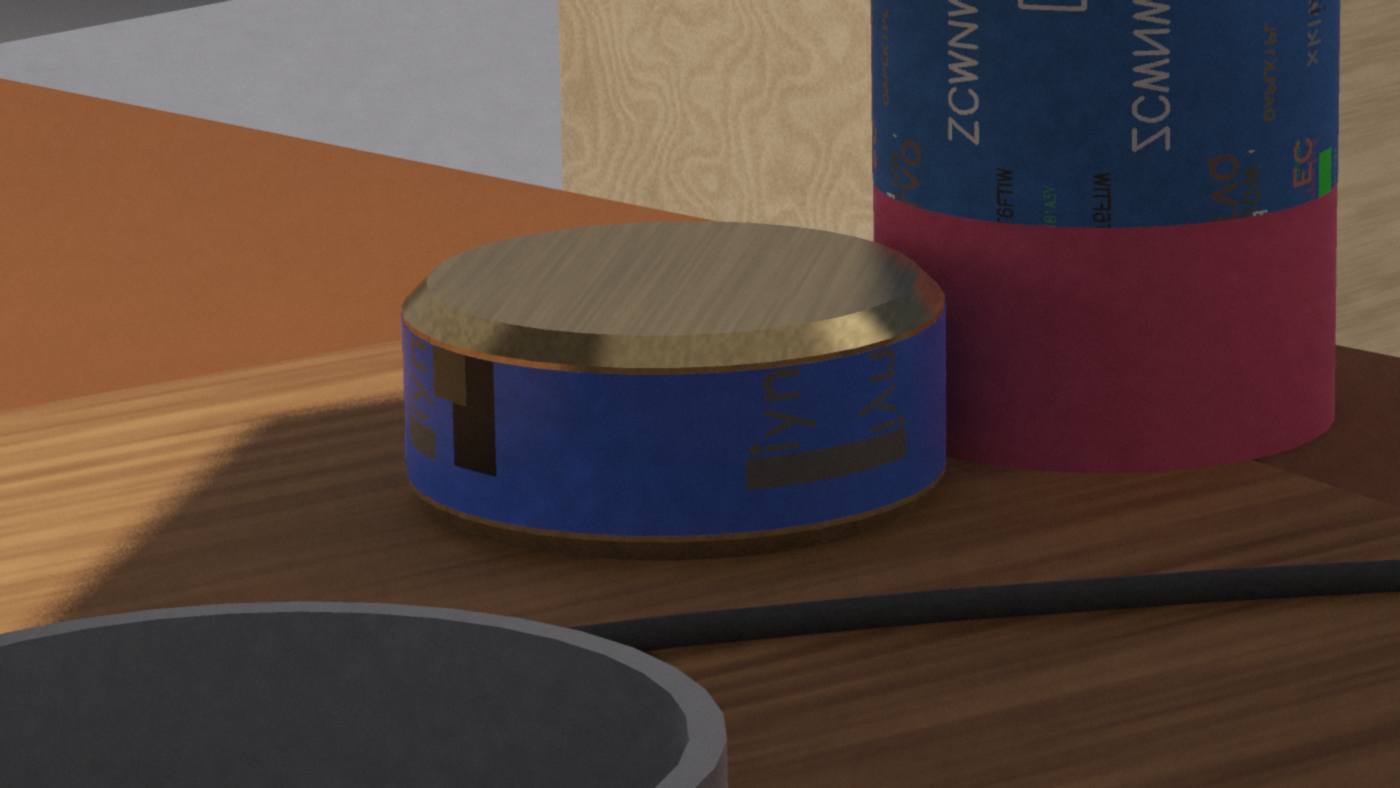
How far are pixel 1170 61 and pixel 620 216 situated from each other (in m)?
0.22

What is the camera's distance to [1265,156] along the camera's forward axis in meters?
0.85

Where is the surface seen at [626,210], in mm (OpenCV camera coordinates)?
(-14, -36, 1047)

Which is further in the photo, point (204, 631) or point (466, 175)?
point (466, 175)

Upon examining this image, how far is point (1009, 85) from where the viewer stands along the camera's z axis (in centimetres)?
84.3

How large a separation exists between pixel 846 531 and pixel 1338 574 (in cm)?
7.8

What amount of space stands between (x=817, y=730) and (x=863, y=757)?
13 millimetres

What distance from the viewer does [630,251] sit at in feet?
2.81

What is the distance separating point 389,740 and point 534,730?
0.048 ft

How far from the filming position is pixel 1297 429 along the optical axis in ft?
2.85

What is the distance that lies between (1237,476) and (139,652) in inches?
16.35

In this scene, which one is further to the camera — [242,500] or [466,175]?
[466,175]

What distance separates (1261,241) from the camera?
853 mm

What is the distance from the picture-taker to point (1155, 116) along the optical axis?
0.84 metres

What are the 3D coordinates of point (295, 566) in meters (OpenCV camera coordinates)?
(-0.061, 0.026, 0.812)

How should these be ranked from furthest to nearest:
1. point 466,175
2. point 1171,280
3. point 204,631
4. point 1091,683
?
1. point 466,175
2. point 1171,280
3. point 1091,683
4. point 204,631

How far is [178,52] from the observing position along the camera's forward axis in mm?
6231

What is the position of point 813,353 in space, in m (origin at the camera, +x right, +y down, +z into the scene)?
(0.017, -0.006, 0.805)

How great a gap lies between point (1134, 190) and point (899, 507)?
2.55 inches

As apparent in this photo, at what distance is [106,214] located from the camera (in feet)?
3.45

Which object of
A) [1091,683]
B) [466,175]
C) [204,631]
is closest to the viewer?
[204,631]

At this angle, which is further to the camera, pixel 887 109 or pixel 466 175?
pixel 466 175

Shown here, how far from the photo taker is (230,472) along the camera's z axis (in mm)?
865
